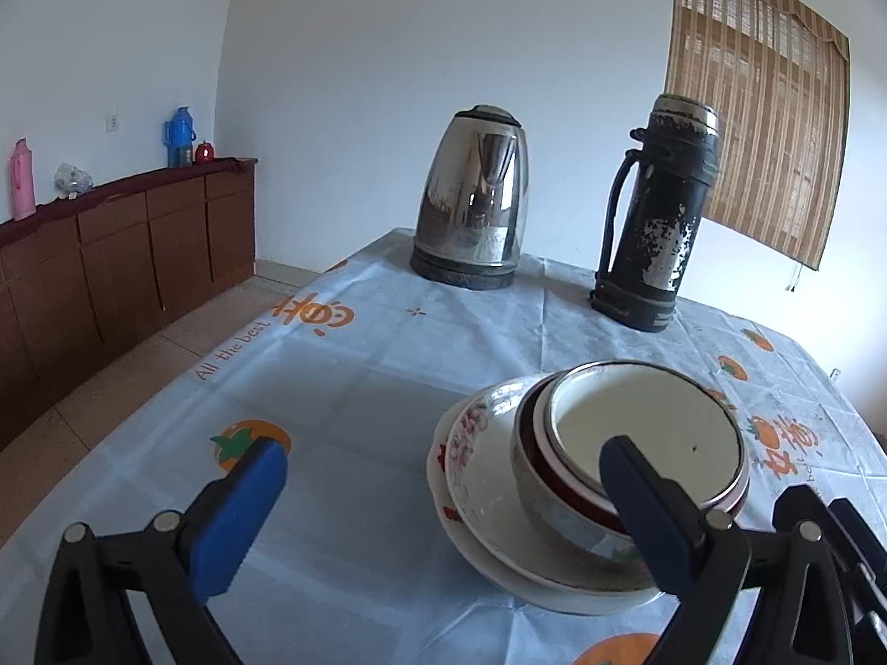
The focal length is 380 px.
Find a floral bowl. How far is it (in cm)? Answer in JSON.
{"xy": [480, 466], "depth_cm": 21.6}
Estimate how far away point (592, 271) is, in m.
0.683
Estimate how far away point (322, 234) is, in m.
2.079
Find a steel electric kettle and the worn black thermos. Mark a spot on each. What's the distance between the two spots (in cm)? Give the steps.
Steel electric kettle: at (474, 197), depth ~ 47.6 cm
Worn black thermos: at (661, 216), depth ~ 41.7 cm
Offset in the image plane ~ 24.3 cm
Depth offset = 47.6 - 41.7 = 5.9 cm
Distance = sqrt(offset in the image plane**2 + depth offset**2) = sqrt(24.3**2 + 5.9**2) = 25.0 cm
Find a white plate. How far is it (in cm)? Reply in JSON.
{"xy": [496, 565], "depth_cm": 14.5}
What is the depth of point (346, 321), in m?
0.390
